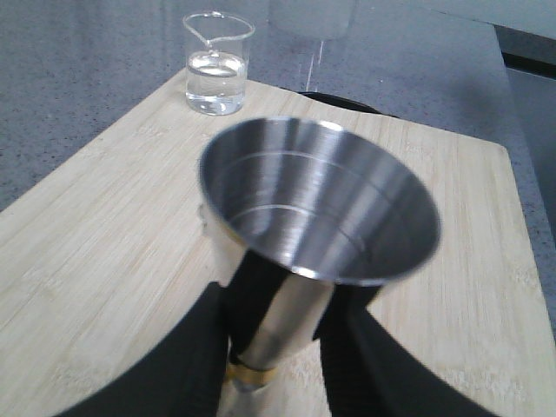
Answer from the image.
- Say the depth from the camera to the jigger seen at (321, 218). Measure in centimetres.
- about 11.1 centimetres
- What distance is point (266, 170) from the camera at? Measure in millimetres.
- about 109 millimetres
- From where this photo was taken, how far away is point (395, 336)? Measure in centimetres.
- about 19.7 centimetres
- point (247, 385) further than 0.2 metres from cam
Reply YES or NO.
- NO
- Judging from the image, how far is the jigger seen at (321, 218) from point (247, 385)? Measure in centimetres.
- about 5.0 centimetres
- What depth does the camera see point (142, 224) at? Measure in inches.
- about 9.0 inches
